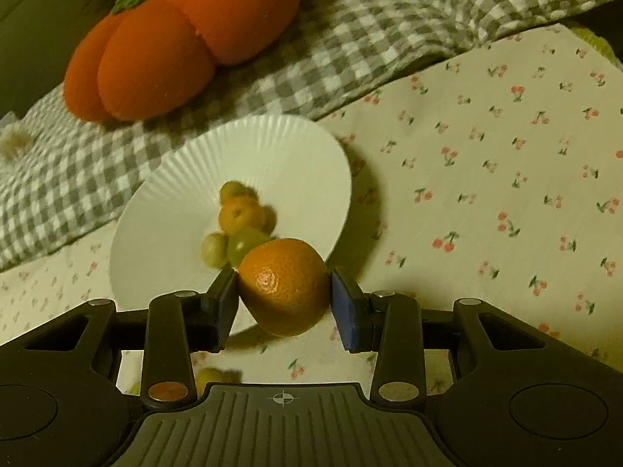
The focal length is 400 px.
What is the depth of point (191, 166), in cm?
36.8
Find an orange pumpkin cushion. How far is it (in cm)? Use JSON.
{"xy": [156, 64], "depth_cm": 35.3}
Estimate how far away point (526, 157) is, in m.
0.249
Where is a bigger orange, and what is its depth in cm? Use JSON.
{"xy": [282, 278], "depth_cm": 12.7}
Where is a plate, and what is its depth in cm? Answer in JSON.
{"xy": [288, 159], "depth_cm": 32.7}
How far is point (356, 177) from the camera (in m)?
0.318
